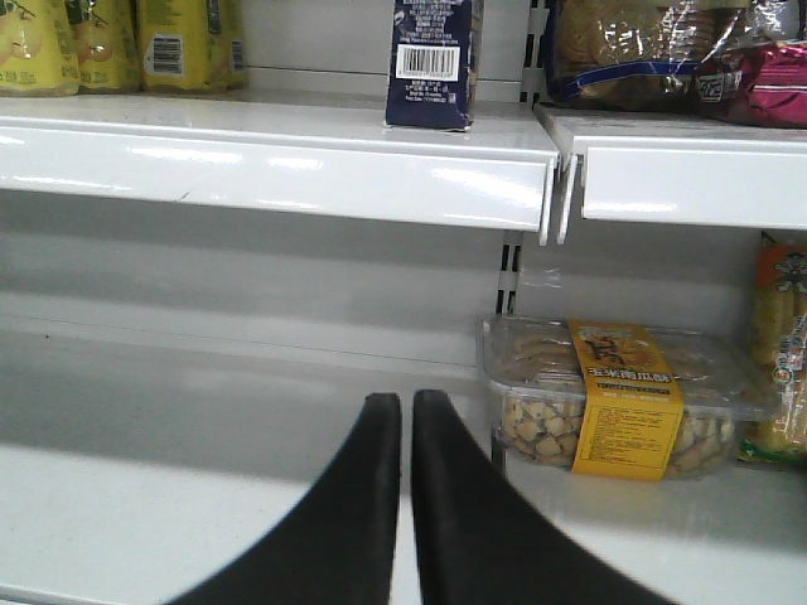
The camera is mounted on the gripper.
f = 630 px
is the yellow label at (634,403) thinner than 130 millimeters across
yes
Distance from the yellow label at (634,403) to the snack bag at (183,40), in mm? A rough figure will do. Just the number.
447
